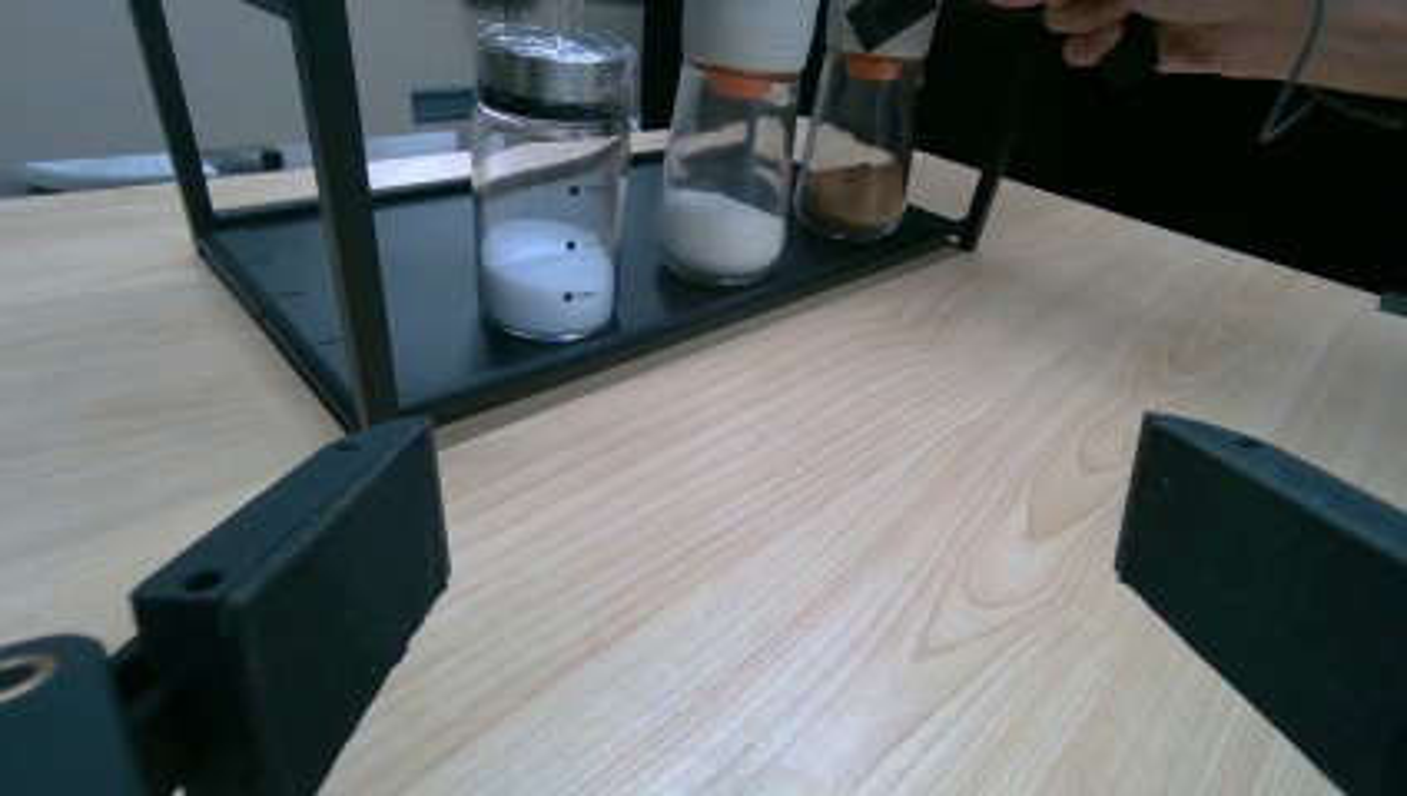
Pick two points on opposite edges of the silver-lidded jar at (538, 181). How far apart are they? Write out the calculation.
Actual span ≈ 6.6 cm
Endpoints: (472, 176), (621, 188)
Span in the image = √((621 − 472)² + (188 − 176)²) = 149 px
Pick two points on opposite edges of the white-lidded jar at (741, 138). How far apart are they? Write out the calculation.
Actual span ≈ 6.6 cm
Endpoints: (671, 130), (790, 145)
Span in the image = √((790 − 671)² + (145 − 130)²) = 120 px
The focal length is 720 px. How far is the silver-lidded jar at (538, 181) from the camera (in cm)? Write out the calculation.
Depth = focal length × actual span ÷ span in the image = 720 × 6.6 ÷ 149 = 31.9 cm
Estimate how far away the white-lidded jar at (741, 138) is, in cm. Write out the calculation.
Depth = focal length × actual span ÷ span in the image = 720 × 6.6 ÷ 120 = 39.6 cm
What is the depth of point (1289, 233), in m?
0.817
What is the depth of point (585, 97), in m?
0.295
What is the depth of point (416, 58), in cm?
168.1
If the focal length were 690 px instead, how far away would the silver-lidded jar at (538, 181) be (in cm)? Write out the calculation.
Depth = focal length × actual span ÷ span in the image = 690 × 6.6 ÷ 149 = 30.6 cm
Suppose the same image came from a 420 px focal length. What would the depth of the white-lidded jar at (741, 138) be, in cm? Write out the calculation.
Depth = focal length × actual span ÷ span in the image = 420 × 6.6 ÷ 120 = 23.1 cm
